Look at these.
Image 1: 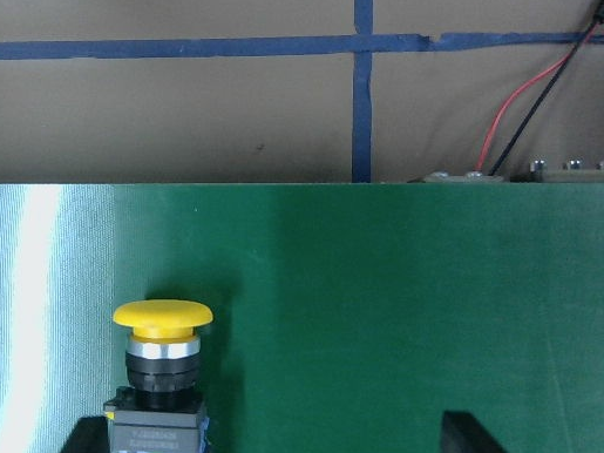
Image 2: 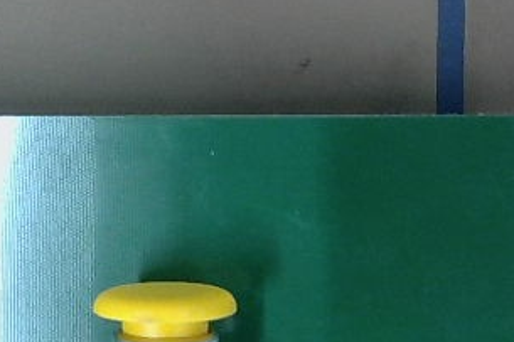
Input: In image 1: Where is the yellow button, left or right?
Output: left
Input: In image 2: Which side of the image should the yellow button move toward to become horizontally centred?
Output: right
